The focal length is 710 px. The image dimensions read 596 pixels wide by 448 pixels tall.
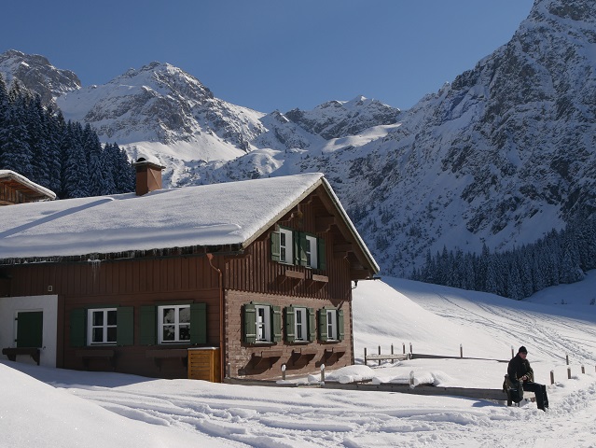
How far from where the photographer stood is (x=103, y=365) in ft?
67.2

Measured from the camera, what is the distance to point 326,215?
2634cm

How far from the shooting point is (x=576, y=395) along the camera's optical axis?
60.2ft

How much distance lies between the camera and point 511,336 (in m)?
48.4

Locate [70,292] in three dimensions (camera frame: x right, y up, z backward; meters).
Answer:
(-6.70, -2.02, -20.94)

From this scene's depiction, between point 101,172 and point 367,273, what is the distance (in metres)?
51.7

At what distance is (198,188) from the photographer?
25922 millimetres

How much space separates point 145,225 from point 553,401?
12.1 meters

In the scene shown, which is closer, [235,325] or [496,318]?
[235,325]

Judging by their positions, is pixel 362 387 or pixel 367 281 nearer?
pixel 362 387

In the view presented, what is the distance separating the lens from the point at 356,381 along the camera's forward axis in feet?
62.7

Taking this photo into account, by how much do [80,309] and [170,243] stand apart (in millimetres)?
3734

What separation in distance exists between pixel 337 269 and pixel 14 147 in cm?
4631

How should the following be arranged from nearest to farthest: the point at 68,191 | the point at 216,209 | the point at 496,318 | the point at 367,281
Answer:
the point at 216,209
the point at 367,281
the point at 496,318
the point at 68,191

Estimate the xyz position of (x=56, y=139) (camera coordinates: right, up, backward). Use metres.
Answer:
(-24.64, 8.61, -72.56)

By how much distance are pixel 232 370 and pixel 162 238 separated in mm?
4140

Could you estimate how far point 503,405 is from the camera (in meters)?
15.6

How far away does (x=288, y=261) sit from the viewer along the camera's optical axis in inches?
933

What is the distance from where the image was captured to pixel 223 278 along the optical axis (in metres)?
19.6

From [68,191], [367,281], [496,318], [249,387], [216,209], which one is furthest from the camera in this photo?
[68,191]

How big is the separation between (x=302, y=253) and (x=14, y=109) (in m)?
51.0

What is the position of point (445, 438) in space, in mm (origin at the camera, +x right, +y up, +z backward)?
(2453, -3563, -11844)

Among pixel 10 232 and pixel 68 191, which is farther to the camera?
pixel 68 191
